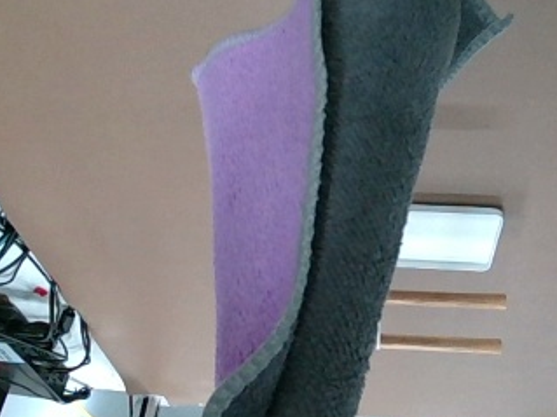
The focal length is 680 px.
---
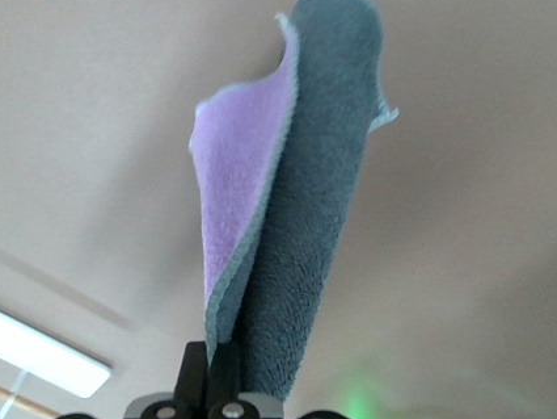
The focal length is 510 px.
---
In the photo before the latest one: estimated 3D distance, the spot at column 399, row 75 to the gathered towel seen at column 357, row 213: 34 millimeters
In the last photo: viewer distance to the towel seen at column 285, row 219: 161 millimeters
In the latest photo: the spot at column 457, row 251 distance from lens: 608 millimeters
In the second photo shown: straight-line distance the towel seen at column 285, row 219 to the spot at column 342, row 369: 660 millimeters
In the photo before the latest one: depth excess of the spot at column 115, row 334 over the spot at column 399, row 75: 847 millimeters
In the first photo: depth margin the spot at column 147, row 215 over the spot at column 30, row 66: 148 millimeters
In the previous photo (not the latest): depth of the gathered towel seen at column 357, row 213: 156 millimeters
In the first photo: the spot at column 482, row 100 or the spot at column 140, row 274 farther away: The spot at column 140, row 274
